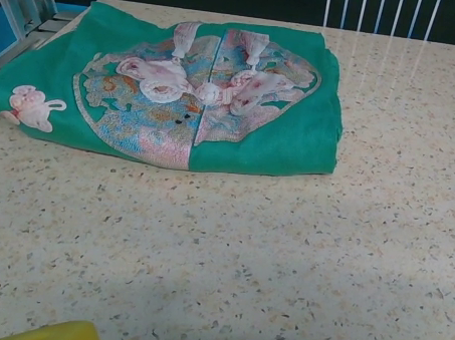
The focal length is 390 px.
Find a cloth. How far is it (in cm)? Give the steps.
Pixel: (196, 96)
Edge pixels: (3, 67), (340, 113)
Span in pixels = √((340 - 3)² + (113 - 67)²) = 340 px
Physical span ≈ 20.8 cm
Depth = focal length × physical span / span in pixels = 390 × 20.8 / 340 = 23.9 cm
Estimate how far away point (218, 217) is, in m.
0.223
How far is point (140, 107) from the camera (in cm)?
23.5
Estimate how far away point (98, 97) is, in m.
0.230
